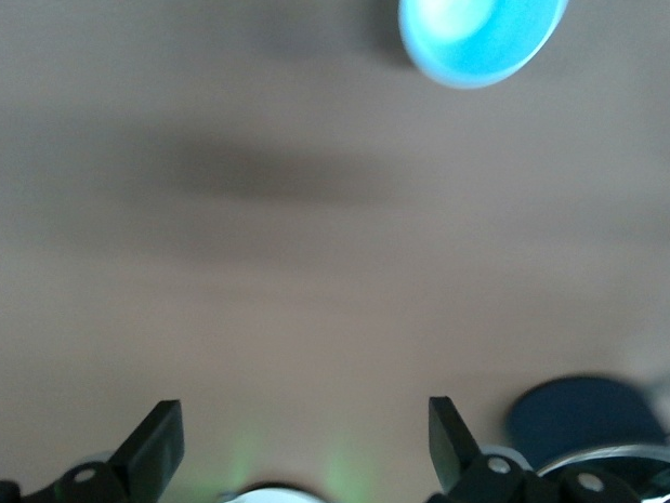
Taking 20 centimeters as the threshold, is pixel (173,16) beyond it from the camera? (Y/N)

Y

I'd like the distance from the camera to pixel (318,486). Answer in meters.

Approximately 0.603 meters.

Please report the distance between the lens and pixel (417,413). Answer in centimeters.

Roughly 49.4 centimeters.

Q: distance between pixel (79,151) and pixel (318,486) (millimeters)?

I'd say 530 millimeters.

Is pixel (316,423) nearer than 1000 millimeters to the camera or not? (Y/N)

Y

